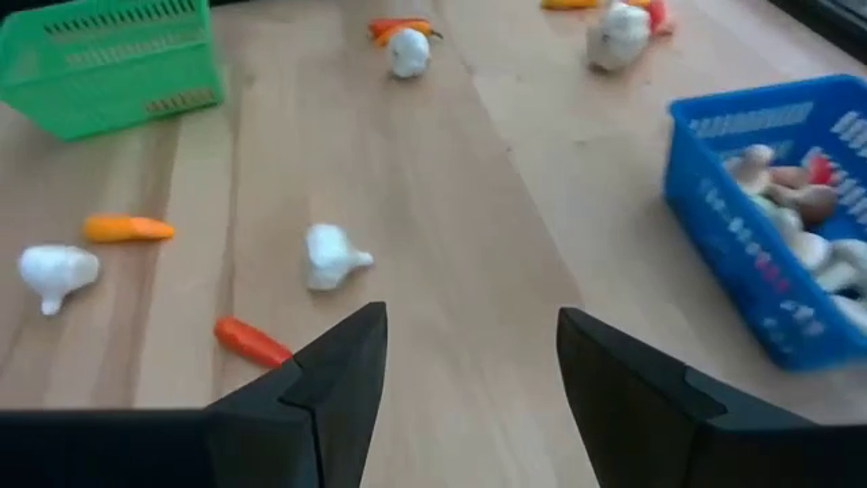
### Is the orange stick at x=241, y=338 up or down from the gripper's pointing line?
Move the gripper down.

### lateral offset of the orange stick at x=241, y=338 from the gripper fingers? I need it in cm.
I'd say 11.0 centimeters left.

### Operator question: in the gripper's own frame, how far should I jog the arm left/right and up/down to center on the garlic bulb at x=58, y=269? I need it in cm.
To line the gripper up with the garlic bulb at x=58, y=269 in its own frame, it should move 21.8 centimeters left and 4.0 centimeters down.

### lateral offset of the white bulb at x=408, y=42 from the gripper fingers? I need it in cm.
I'd say 3.4 centimeters left.

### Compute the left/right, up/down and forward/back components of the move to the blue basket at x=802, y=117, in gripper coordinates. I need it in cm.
You'd move 20.5 centimeters right, 3.7 centimeters up and 17.2 centimeters forward.

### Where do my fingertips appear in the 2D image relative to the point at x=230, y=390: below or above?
The fingertips appear above the point at x=230, y=390 in the 2D image.

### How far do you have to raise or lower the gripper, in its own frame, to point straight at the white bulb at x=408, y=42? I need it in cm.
For the arm to point straight at the white bulb at x=408, y=42, its up/down shift in the gripper's frame is 8.4 centimeters up.

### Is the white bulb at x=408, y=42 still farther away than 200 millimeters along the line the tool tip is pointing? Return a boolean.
True

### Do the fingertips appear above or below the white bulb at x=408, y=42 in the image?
In the image, the fingertips are below the white bulb at x=408, y=42.

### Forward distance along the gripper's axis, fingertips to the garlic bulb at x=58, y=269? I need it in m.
About 0.121 meters along the axis.

